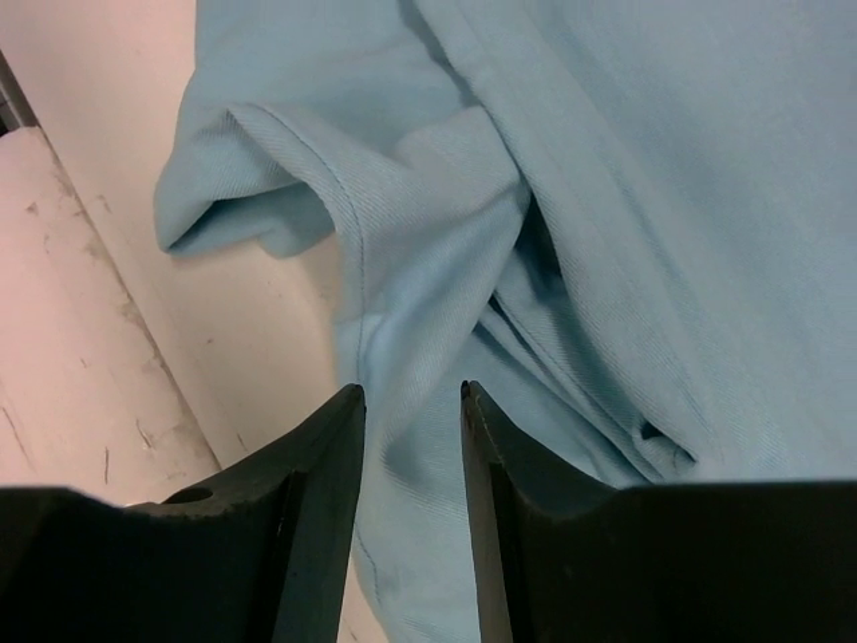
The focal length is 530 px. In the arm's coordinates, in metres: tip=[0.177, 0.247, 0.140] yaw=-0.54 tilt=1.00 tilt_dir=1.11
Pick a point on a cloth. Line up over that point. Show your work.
Cloth: pixel (587, 201)
Where the gripper would land: (440, 392)
Error right in the image ≈ 0.060 m
Error up in the image ≈ 0.075 m
Image right, in the arm's axes = (cos(yaw), sin(yaw)) = (cos(-0.54), sin(-0.54)) = (0.858, -0.514)
Image up, in the arm's axes = (-sin(yaw), cos(yaw)) = (0.514, 0.858)
Move = error right × image right + error up × image up = 0.060 × (0.858, -0.514) + 0.075 × (0.514, 0.858) = (0.090, 0.034) m
Goal = tip + move = (0.177, 0.247) + (0.090, 0.034) = (0.267, 0.281) m
Distance to move = √(0.090² + 0.034²) = 0.096 m
Lined up to begin with (within 0.02 m)? 0.096 ≥ 0.02, so no
